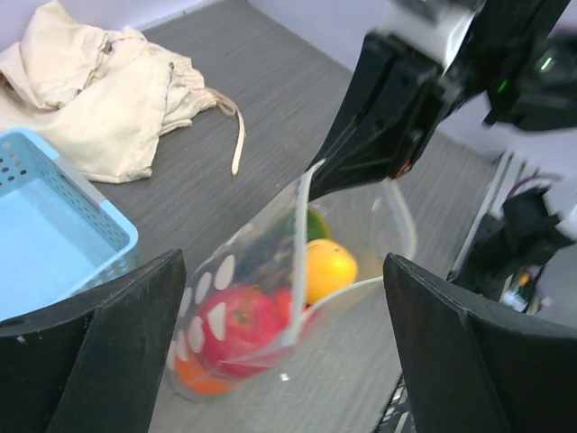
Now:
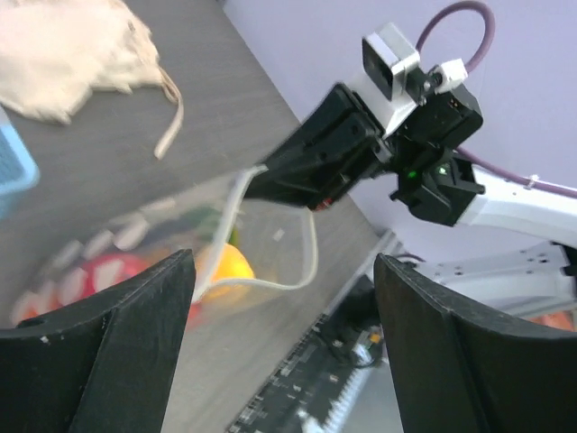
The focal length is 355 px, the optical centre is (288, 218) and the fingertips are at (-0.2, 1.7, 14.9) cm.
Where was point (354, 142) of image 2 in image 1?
[409, 96]
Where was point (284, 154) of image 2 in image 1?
[339, 138]
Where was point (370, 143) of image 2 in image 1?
[430, 88]
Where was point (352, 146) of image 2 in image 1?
[409, 101]
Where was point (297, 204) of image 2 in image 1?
[373, 179]
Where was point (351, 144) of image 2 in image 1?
[406, 100]
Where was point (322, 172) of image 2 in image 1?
[387, 139]
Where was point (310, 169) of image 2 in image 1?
[370, 143]
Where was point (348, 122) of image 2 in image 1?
[394, 75]
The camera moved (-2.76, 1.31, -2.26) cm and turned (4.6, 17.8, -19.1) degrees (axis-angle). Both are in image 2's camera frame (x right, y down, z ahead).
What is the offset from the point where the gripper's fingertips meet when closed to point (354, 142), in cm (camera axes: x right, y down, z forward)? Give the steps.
Match in image 1: (409, 96)
Lens distortion: small
Without the rotation = (409, 96) rotated by (-4.6, -17.8, 19.1) degrees = (320, 158)
Disparity in x = 320 − 354 = -34 px
Pixels from centre = 320 − 288 = 32 px
Depth = (focal length × move right − pixels from centre × move ahead) ÷ disparity = (355 × (-2.76) − 32 × (-2.26)) ÷ (-34) = (-979.8 − (-72.32)) ÷ (-34) = -907.48 ÷ (-34) = 26.7 cm
Right of the camera = (x − centre x) × depth ÷ focal length = (354 − 288) × 26.7 ÷ 355 = 5.0 cm
Down from the camera = (y − centre y) × depth ÷ focal length = (142 − 218) × 26.7 ÷ 355 = -5.7 cm
Offset = (right, down, depth) − fingertips = (5.0, -5.7, 26.7) − (-0.2, 1.7, 14.9) = (5.2, -7.4, 11.8) cm
Is that point where the fingertips would close? no
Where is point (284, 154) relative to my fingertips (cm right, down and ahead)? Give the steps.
Match in image 1: (339, 138)
Lens distortion: small
Without the rotation = (339, 138) rotated by (-4.6, -17.8, 19.1) degrees = (248, 170)
Disparity in x = 248 − 284 = -36 px
Pixels from centre = 248 − 288 = -40 px
Depth = (focal length × move right − pixels from centre × move ahead) ÷ disparity = (355 × (-2.76) − (-40) × (-2.26)) ÷ (-36) = (-979.8 − 90.4) ÷ (-36) = -1070.2 ÷ (-36) = 29.7 cm
Right of the camera = (x − centre x) × depth ÷ focal length = (284 − 288) × 29.7 ÷ 355 = -0.3 cm
Down from the camera = (y − centre y) × depth ÷ focal length = (154 − 218) × 29.7 ÷ 355 = -5.4 cm
Offset = (right, down, depth) − fingertips = (-0.3, -5.4, 29.7) − (-0.2, 1.7, 14.9) = (-0.1, -7.1, 14.8) cm
Is that point where the fingertips would close? no
